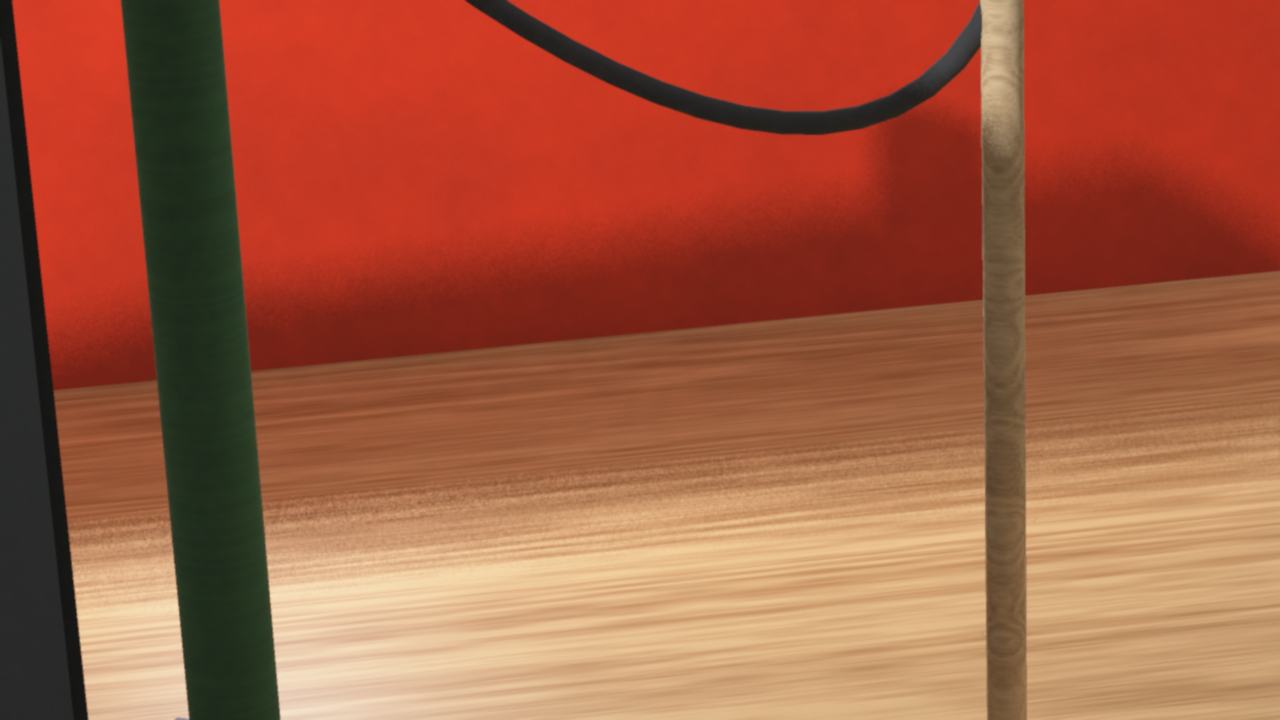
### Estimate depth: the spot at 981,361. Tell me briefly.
1612mm.

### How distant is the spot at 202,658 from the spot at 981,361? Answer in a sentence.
They're about 529mm apart.

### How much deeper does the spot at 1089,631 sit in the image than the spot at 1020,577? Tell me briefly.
Something like 255mm.

